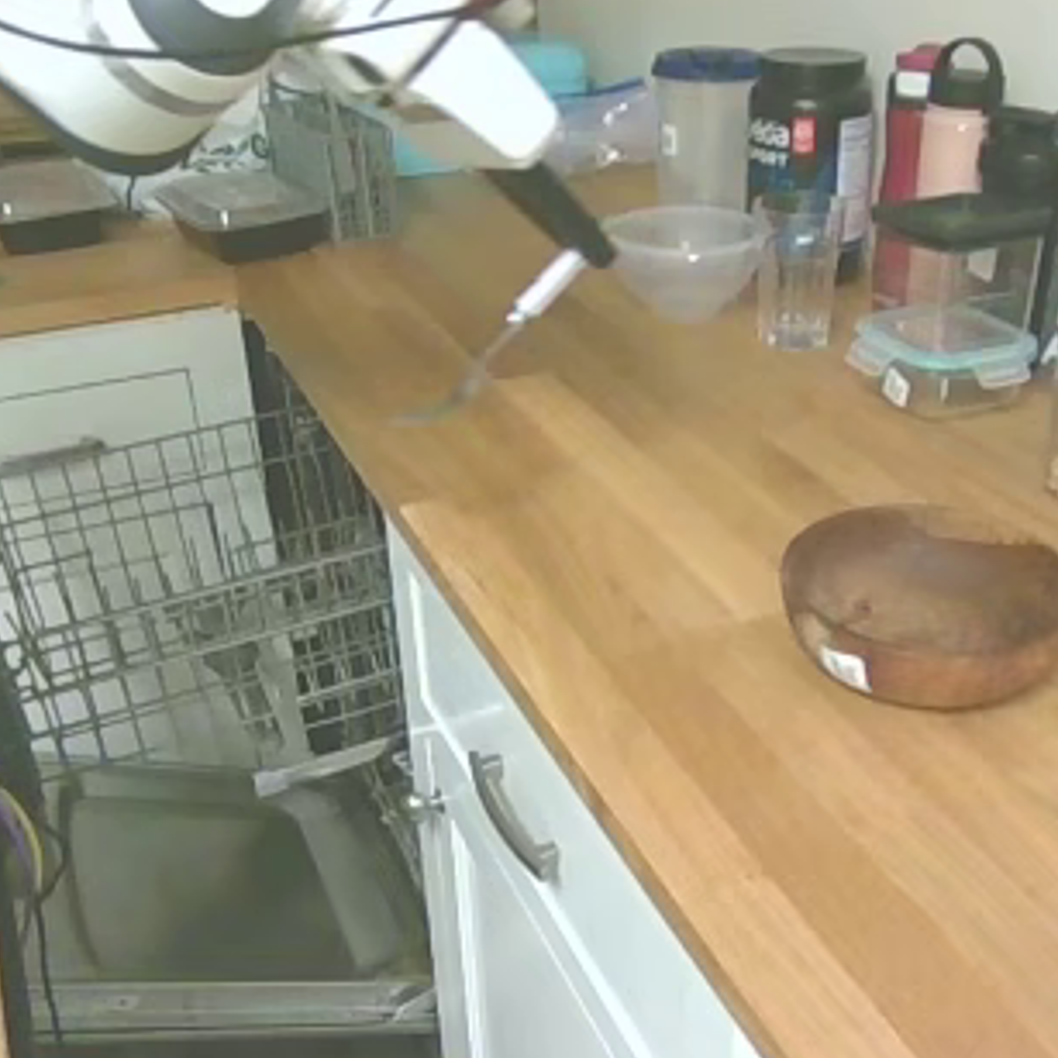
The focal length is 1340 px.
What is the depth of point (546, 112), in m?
0.74
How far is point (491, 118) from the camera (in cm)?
73.0
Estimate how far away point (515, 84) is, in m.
0.73
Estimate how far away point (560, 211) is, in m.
0.85
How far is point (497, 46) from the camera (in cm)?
72.5
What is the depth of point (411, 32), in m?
0.71
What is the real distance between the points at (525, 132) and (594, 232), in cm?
13.3
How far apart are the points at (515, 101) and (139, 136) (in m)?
0.20
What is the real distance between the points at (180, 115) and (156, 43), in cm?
5.1
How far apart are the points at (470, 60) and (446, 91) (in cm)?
2.1
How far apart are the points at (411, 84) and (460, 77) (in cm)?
3.0
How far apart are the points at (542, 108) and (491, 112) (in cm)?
3.0
